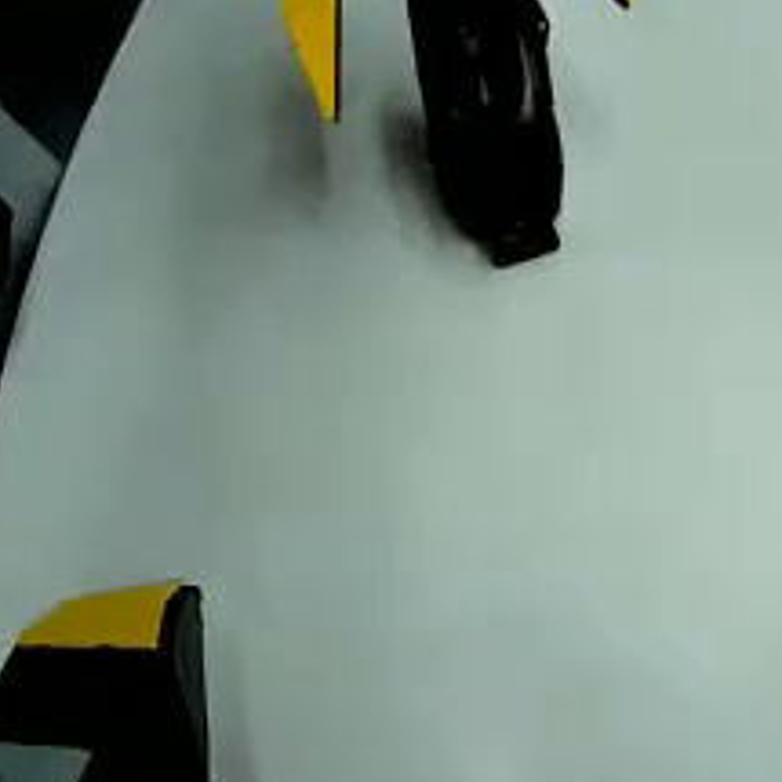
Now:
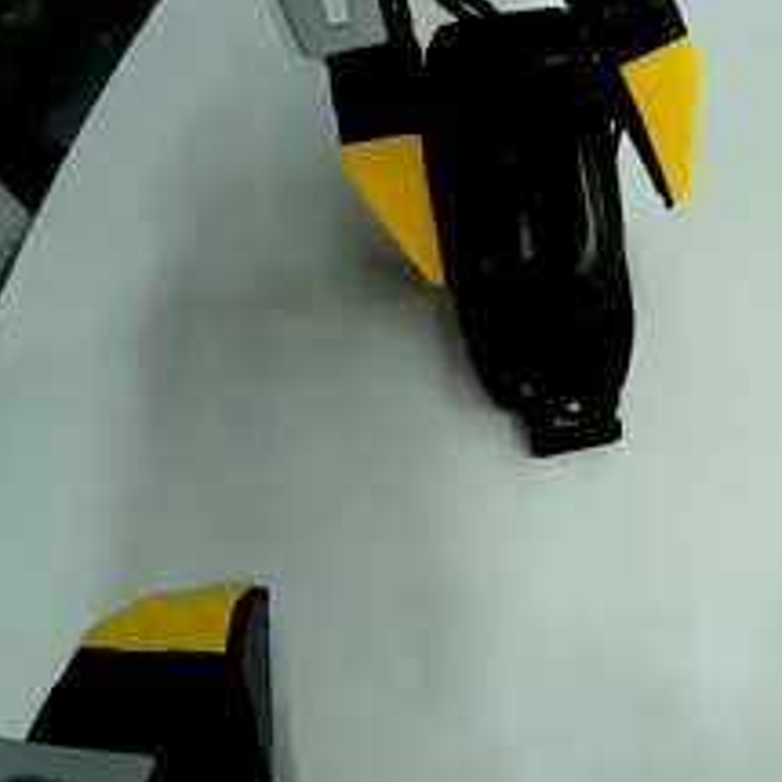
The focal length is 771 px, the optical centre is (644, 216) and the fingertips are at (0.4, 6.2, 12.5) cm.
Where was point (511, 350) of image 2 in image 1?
[472, 199]
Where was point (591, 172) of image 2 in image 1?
[529, 53]
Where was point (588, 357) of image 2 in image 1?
[532, 194]
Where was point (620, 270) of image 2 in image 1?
[551, 125]
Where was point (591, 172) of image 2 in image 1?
[529, 53]
